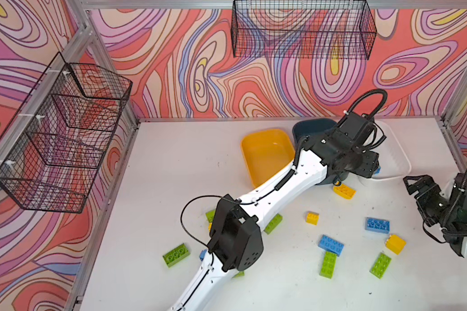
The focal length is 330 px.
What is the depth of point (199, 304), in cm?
61.9
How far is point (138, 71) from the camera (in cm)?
112.9
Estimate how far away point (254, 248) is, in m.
0.595
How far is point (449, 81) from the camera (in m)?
1.179
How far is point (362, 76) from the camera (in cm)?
116.6
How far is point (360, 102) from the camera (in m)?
0.699
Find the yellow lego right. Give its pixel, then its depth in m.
(394, 243), 0.909 m
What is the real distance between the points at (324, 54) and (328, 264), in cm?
66.5
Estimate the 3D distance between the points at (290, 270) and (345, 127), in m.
0.425
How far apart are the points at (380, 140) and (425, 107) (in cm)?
62.9
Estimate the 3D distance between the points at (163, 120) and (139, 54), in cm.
29.0
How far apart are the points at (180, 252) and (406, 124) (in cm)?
93.5
